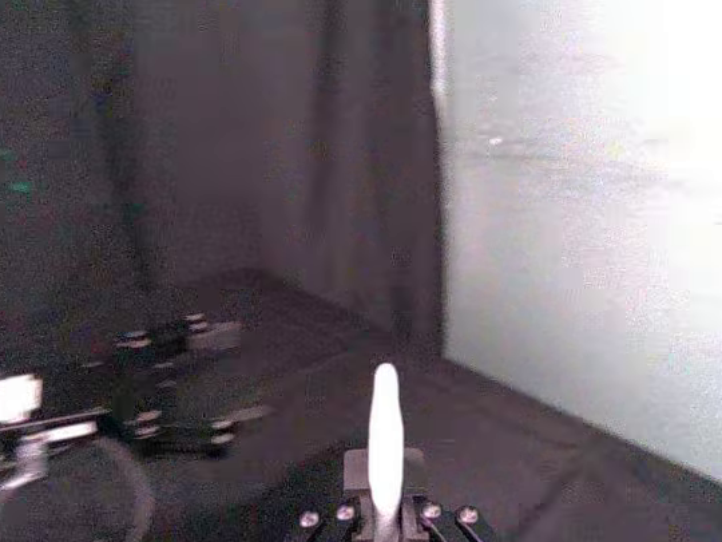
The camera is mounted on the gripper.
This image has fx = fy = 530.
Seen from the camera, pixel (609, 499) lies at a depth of 14.8 inches.
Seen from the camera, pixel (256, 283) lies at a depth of 31.7 inches.
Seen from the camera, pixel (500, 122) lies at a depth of 30.6 inches.
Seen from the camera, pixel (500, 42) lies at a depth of 29.1 inches.
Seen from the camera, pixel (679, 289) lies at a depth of 25.9 inches.
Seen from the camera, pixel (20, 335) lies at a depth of 27.2 inches.
